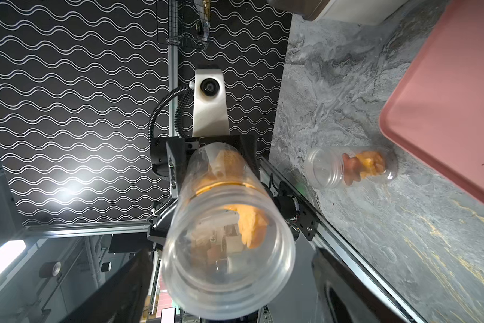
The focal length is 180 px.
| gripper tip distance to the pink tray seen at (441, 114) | 32.6 cm. |
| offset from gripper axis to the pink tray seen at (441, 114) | 27.3 cm right and 2.6 cm up. |
